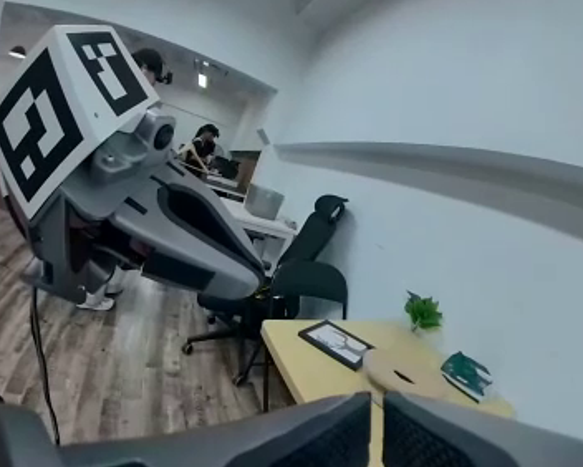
Comparing the box @ <398, 376> with point <207, 120>, the nearer to the camera is the box @ <398, 376>.
Point <303, 338> appears at a camera distance of 72.3 cm.
Checking point <573, 216> against point <305, 48>, the one with less depth is point <573, 216>.
How much farther point <343, 315> is than point <519, 229> from the camera: 73.9 cm.
Point <224, 141> has a depth from the camera of 635.3 cm.
